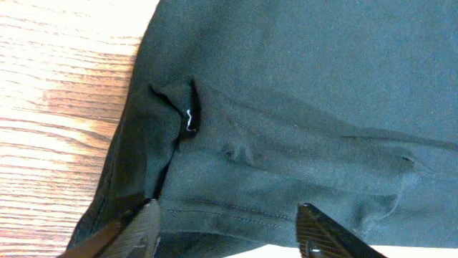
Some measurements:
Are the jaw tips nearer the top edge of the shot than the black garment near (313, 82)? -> no
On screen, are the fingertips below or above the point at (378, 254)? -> above
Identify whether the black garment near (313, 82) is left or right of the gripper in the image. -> right
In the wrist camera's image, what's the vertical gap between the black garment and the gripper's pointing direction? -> 29mm up
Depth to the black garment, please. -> 169mm
